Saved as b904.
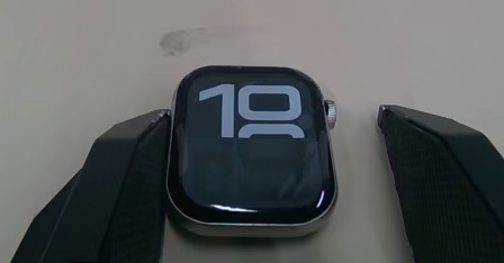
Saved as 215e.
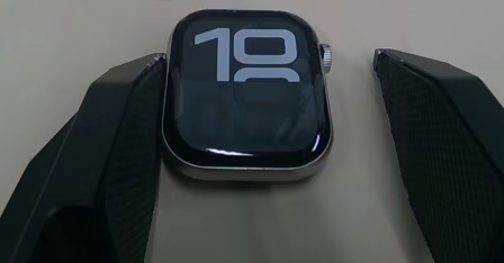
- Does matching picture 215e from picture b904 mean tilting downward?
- Yes
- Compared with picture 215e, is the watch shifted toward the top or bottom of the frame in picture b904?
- Bottom
